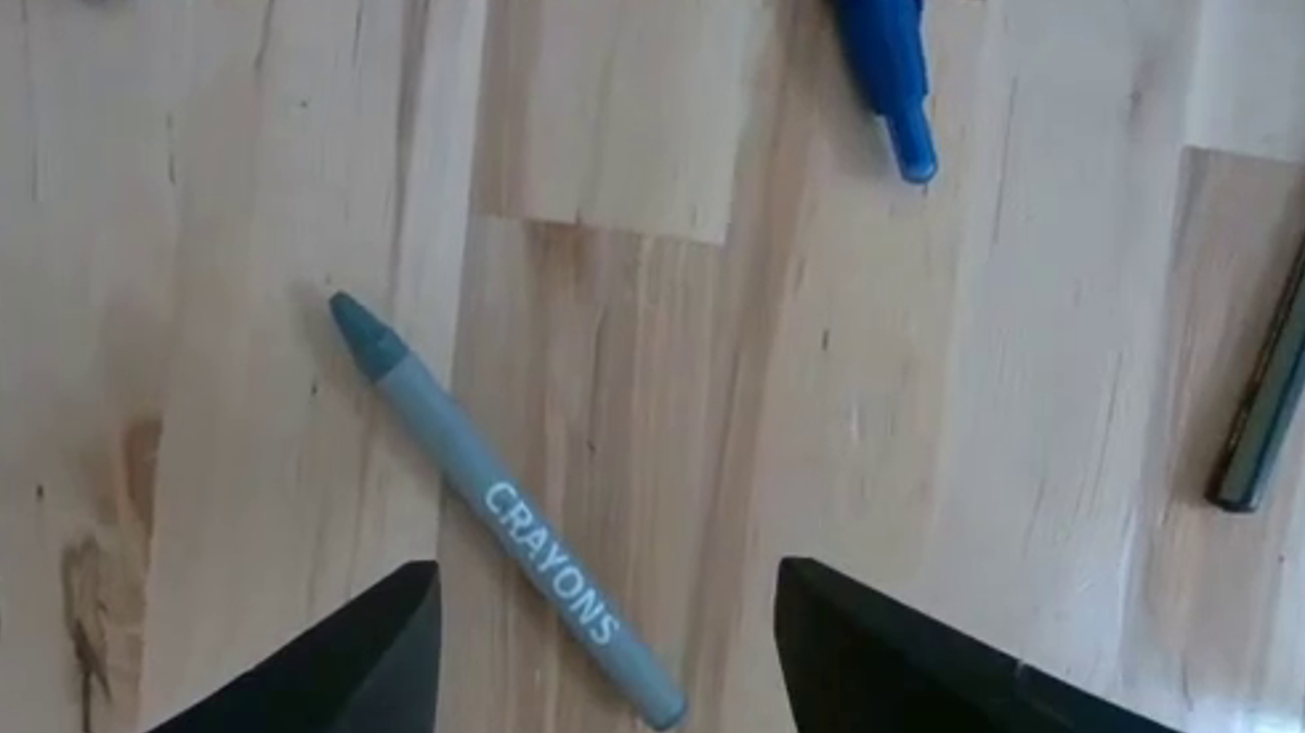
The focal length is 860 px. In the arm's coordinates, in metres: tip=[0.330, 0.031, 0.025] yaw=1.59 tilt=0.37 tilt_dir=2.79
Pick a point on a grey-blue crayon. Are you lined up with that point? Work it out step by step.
Grey-blue crayon: at (508, 511)
Where the gripper would land: (575, 557)
Error right in the image ≈ -0.011 m
Error up in the image ≈ 0.007 m
Image right, in the arm's axes = (cos(yaw), sin(yaw)) = (cos(1.59), sin(1.59)) = (-0.019, 1.000)
Image up, in the arm's axes = (-sin(yaw), cos(yaw)) = (-1.000, -0.019)
Move = error right × image right + error up × image up = -0.011 × (-0.019, 1.000) + 0.007 × (-1.000, -0.019) = (-0.007, -0.011) m
New position = tip + move = (0.330, 0.031) + (-0.007, -0.011) = (0.323, 0.020) m
Distance to move = √((-0.007)² + (-0.011)²) = 0.013 m
Lined up (within 0.02 m)? 0.013 < 0.02, so yes
